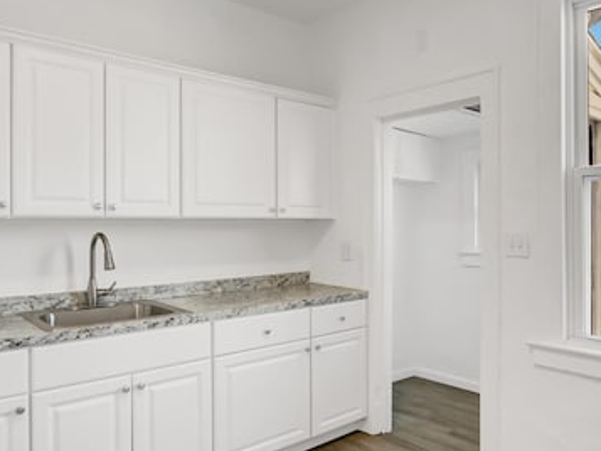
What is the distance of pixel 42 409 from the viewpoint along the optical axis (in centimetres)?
230

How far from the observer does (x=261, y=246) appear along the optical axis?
3643mm

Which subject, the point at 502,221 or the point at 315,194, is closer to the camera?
the point at 502,221

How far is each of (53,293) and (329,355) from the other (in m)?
1.53

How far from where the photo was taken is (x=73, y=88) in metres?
2.65

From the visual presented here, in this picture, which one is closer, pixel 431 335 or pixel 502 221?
pixel 502 221

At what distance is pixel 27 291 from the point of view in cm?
284

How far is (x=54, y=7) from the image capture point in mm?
2923

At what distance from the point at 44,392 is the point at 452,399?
9.33ft

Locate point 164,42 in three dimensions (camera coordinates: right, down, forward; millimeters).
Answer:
(-796, -1100, 3262)

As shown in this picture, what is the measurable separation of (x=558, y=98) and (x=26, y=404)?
2.61 m

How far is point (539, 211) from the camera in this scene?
236 centimetres

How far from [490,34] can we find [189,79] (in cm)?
166

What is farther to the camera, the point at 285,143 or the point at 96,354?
the point at 285,143

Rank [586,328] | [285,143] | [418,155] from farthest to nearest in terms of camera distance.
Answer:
[418,155]
[285,143]
[586,328]

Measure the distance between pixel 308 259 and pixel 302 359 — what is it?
0.93m

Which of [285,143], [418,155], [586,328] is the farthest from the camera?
[418,155]

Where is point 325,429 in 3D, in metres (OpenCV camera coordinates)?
(0.17, 1.22, 3.16)

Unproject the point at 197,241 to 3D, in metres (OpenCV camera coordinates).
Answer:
(-0.62, 0.10, 3.38)

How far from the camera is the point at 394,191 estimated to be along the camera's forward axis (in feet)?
15.1

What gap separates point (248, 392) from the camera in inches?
113

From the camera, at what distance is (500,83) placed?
253cm

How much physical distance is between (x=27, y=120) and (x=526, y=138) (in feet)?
7.58
